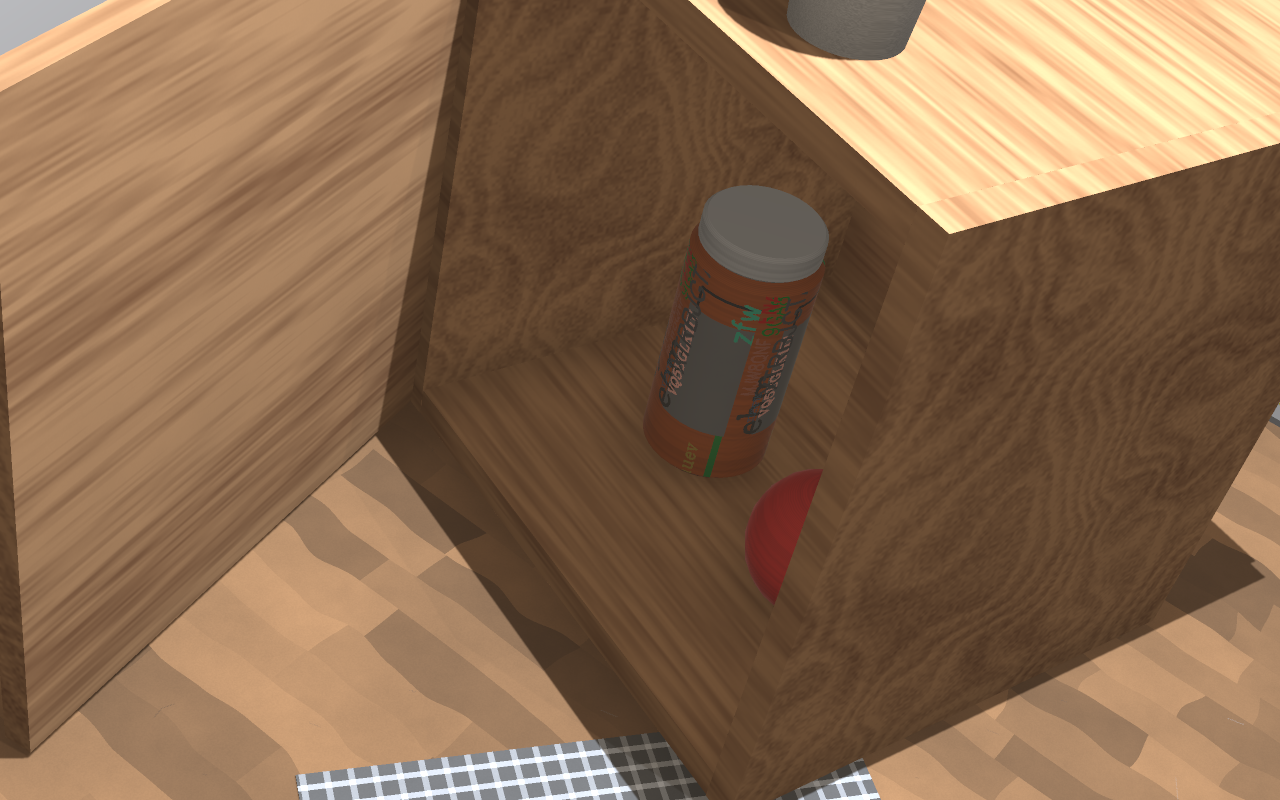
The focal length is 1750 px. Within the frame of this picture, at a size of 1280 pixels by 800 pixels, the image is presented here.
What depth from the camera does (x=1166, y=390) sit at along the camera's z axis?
0.757 meters

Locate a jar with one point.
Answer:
(735, 330)

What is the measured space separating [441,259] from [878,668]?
0.992 feet

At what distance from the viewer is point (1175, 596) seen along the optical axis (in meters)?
0.964

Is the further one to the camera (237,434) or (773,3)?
(237,434)

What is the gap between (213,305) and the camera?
2.347 ft

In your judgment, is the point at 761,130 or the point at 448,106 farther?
the point at 761,130

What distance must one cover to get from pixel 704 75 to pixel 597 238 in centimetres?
10.6

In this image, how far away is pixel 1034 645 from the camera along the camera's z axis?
2.849ft

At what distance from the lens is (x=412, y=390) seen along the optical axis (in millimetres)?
954

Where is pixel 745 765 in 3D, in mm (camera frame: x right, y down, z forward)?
(46, 161, 767)

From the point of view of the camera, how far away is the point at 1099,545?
830 mm

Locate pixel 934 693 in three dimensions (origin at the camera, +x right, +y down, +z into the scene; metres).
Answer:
(0.141, 0.140, 0.835)

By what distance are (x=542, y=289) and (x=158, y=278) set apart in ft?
1.015

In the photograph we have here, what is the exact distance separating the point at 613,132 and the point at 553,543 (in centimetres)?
21.3

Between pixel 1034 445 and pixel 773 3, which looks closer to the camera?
pixel 773 3

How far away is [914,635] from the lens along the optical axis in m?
0.776

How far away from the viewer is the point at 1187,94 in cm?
68.2
